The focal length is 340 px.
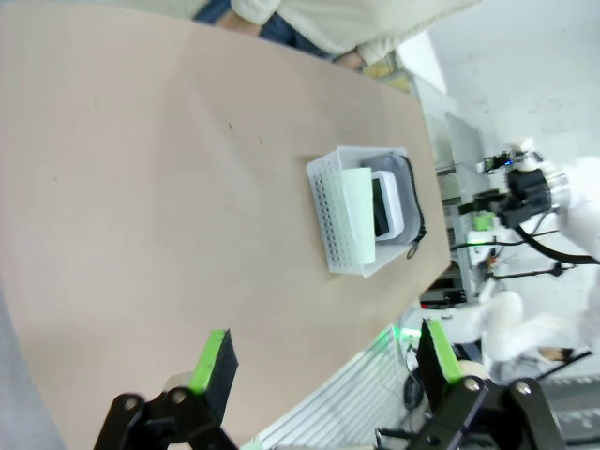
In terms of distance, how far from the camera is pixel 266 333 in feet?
1.51

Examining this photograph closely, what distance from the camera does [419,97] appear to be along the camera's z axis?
1.22 metres

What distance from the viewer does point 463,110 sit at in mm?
2564

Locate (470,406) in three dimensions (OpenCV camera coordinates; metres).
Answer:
(0.047, 0.047, 0.083)

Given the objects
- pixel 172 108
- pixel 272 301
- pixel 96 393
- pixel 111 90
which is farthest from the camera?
pixel 272 301

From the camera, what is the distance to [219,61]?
440mm

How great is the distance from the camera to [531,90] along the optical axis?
7.225ft

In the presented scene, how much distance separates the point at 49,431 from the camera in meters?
0.22

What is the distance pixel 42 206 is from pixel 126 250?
0.10 m

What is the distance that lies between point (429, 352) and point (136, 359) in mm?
311

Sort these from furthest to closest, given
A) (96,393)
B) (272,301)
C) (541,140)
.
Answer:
(541,140) > (272,301) > (96,393)

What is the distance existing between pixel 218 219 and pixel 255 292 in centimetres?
11.1

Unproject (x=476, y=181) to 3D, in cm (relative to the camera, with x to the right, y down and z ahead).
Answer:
(104.9, -37.9, 189.1)

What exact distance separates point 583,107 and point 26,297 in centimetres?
334.6

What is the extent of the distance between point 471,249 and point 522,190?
1.49m

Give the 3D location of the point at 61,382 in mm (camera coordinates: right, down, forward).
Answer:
(-236, 135, 247)

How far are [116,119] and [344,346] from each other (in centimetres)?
51.0

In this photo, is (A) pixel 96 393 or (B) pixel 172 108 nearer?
(A) pixel 96 393

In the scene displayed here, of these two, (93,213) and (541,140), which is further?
(541,140)

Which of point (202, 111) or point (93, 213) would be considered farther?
point (202, 111)

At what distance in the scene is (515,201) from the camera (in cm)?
50.8

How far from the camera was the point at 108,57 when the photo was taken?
1.014 ft

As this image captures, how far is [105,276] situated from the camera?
302 millimetres
